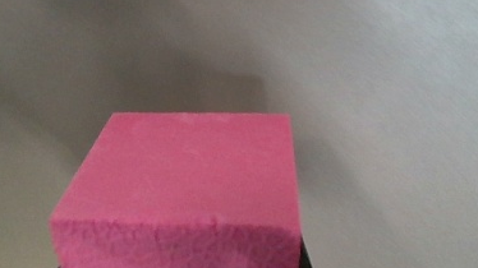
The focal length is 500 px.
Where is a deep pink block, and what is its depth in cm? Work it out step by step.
Location: (177, 220)
Edges: (54, 245), (299, 245)
Apparent span = 299 - 54 = 245 px
Real span ~ 5.8 cm
Distance = focal length * real span / apparent span = 500 * 5.8 / 245 = 11.8 cm
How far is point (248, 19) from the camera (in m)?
0.19
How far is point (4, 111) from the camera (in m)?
0.22
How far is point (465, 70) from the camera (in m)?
0.19
